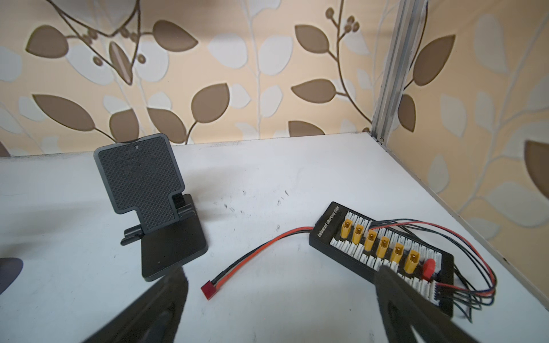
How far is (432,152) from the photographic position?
38.3cm

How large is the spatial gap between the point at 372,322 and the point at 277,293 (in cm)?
9.0

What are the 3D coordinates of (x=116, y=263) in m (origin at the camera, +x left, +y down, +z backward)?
(0.198, 0.109, -0.229)

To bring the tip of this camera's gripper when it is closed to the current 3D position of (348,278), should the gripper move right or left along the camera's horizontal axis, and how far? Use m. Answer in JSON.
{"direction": "right", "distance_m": 0.073}

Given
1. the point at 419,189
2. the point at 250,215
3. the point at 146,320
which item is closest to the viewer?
the point at 146,320

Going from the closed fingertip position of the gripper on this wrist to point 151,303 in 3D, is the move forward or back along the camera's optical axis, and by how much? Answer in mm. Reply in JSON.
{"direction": "back", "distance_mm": 24}

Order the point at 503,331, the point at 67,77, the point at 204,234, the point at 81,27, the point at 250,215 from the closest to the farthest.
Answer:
the point at 503,331 → the point at 204,234 → the point at 250,215 → the point at 81,27 → the point at 67,77

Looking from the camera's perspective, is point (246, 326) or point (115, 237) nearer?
point (246, 326)

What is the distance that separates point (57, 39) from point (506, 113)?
2.541 feet

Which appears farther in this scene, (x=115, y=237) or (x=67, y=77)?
(x=67, y=77)

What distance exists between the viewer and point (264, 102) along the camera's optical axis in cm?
47.2

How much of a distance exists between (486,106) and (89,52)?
71.8 centimetres

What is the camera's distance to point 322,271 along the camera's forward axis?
21.3 centimetres

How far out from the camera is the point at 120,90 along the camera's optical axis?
43.4 cm

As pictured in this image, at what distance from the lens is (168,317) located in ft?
0.268

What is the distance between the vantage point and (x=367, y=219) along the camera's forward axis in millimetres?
245

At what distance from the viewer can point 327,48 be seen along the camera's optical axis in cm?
42.4

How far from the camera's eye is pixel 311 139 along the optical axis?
470 mm

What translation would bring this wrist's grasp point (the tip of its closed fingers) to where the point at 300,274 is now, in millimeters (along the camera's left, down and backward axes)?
(-22, 61, -117)

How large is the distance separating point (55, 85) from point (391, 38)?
74.3 cm

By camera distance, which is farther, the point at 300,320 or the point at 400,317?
the point at 300,320

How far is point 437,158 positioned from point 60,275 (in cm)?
58.9

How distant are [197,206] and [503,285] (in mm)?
373

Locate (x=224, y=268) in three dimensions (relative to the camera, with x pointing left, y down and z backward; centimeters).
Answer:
(6.5, 10.9, -21.9)

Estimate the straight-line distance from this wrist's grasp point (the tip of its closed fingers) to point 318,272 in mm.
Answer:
139

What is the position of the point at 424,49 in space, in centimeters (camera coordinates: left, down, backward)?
(-28.5, -22.0, -38.3)

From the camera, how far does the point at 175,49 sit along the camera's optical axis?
40.3cm
